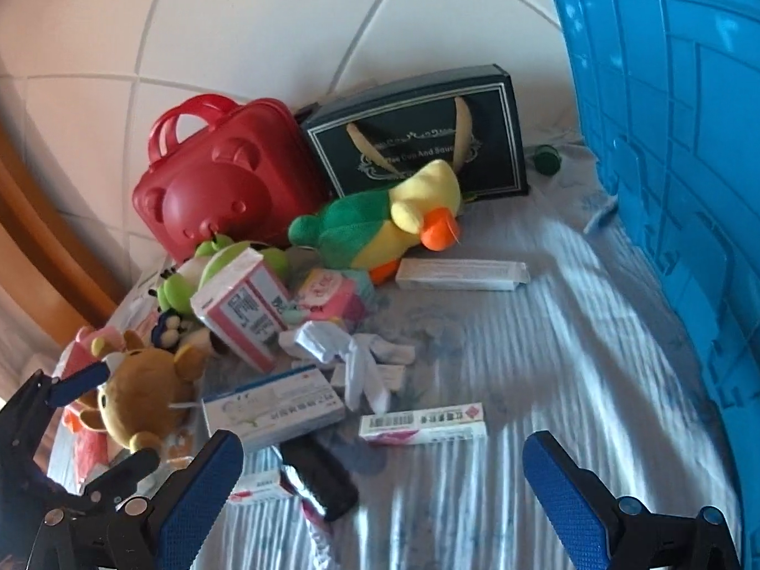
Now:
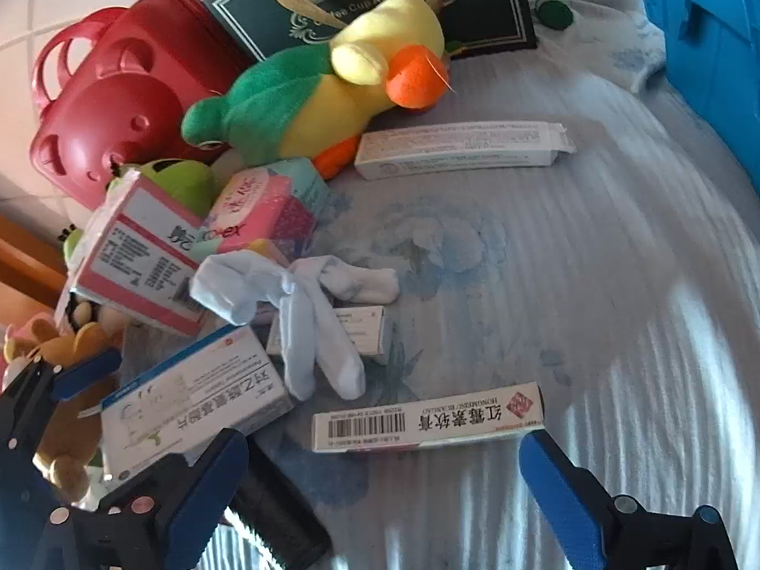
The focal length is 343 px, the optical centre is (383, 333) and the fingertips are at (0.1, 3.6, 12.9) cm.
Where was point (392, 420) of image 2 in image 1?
[406, 418]
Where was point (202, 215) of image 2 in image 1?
[292, 293]
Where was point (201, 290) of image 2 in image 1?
[306, 339]
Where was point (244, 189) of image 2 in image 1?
[324, 283]
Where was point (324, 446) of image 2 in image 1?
[366, 431]
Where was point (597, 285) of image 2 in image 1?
[529, 361]
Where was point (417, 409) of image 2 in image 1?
[420, 413]
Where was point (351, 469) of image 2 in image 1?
[375, 453]
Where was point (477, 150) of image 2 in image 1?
[470, 280]
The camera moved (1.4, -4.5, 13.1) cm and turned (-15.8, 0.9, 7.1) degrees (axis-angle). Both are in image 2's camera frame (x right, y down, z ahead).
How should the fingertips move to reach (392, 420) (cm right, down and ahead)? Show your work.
Match in image 1: (406, 418)
Lens distortion: small
Corrected for the turn = (406, 418) rotated by (15.8, -0.9, -7.1) degrees = (404, 319)
Parallax in y = 319 − 420 = -101 px
Pixels from centre = 319 − 333 = -14 px
Depth = (focal length × move down − pixels from centre × move ahead) ÷ parallax = (343 × (-4.5) − (-14) × 13.1) ÷ (-101) = (-1543.5 − (-183.4)) ÷ (-101) = -1360.1 ÷ (-101) = 13.5 cm
Right of the camera = (x − centre x) × depth ÷ focal length = (392 − 383) × 13.5 ÷ 343 = 0.4 cm
Down from the camera = (y − centre y) × depth ÷ focal length = (420 − 333) × 13.5 ÷ 343 = 3.4 cm
Offset = (right, down, depth) − fingertips = (0.4, 3.4, 13.5) − (0.1, 3.6, 12.9) = (0.3, -0.2, 0.6) cm
If I closed now, would that point be between the fingertips? maybe
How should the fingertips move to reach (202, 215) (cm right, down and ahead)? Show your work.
Match in image 1: (292, 293)
Lens distortion: too large to triangulate
Estimated depth ≈ 26.3 cm
Right of the camera ≈ -16.2 cm
Down from the camera ≈ -10.5 cm
Offset = (right, down, depth) − fingertips = (-16.2, -10.5, 26.3) − (0.1, 3.6, 12.9) = (-16.3, -14.1, 13.4) cm
If I closed now, would that point be between the fingertips? no
